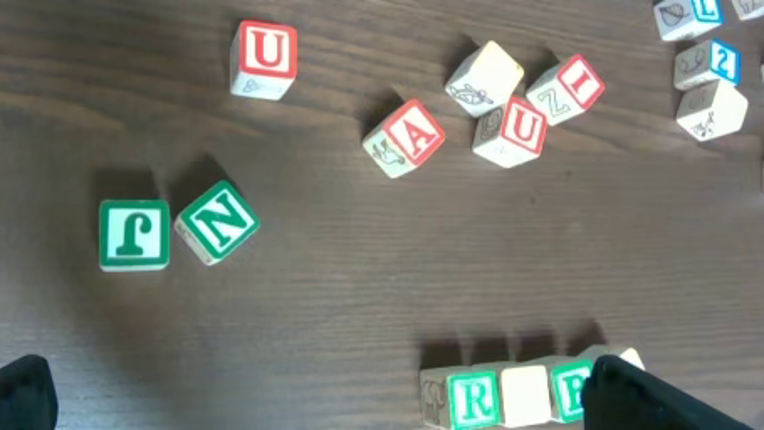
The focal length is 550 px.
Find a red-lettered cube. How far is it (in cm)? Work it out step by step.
Location: (264, 61)
Opposite edges: (263, 22), (263, 98)
Size in pixels = 98 - 22 = 76 px
Physical size ≈ 4.0 cm
Depth = focal length × physical size / size in pixels = 550 × 4.0 / 76 = 28.9 cm
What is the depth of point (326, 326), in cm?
29.7
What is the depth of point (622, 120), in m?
0.401
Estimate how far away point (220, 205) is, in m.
0.261
